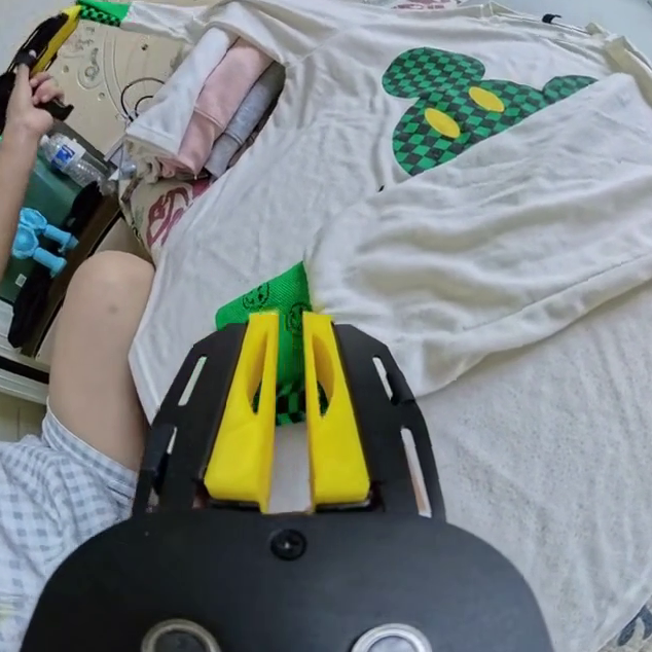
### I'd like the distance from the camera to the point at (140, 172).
About 0.609 m.

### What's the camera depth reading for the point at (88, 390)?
About 0.434 m.

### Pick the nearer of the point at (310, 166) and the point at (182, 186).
The point at (310, 166).

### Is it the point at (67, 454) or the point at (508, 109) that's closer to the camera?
The point at (508, 109).

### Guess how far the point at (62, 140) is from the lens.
About 0.732 m.

